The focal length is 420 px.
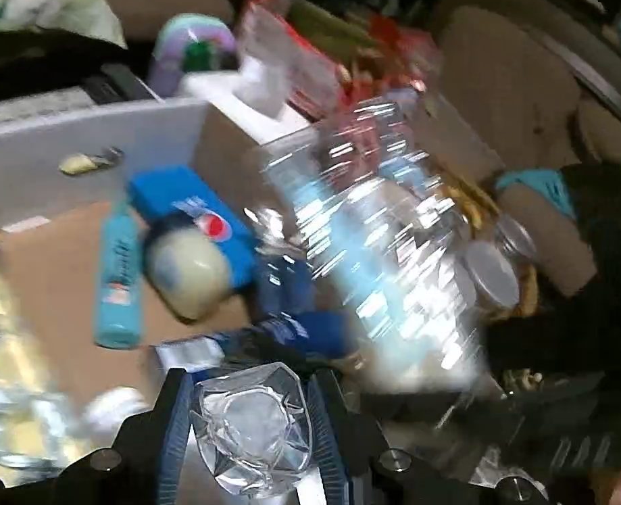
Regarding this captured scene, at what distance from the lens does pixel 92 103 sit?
20.15 inches

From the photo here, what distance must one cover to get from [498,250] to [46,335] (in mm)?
498

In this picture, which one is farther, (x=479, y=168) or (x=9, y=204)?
(x=479, y=168)

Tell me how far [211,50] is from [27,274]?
423mm

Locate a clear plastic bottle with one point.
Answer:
(255,431)

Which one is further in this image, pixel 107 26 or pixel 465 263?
pixel 107 26

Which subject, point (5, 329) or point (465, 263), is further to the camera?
point (465, 263)

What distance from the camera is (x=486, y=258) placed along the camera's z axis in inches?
18.62

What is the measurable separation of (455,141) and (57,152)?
124.3 cm

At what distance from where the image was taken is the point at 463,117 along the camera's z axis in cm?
151.4

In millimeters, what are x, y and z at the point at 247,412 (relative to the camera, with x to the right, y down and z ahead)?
(-20, 52, 128)

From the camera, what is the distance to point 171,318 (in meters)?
0.335

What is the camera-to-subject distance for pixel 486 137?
4.891ft

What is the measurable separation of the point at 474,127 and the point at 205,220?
140.9 cm

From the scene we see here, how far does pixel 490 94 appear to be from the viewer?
1.435m

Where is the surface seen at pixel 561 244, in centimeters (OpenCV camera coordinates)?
(71.2, -3.3, 103.4)

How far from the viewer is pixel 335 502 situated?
0.076 metres

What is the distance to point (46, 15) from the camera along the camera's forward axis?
2.213 feet
